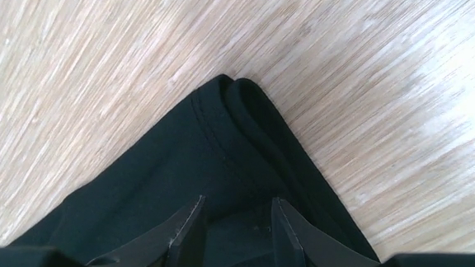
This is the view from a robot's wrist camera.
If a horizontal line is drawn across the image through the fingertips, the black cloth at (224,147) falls above it.
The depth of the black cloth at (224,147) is 18 cm.
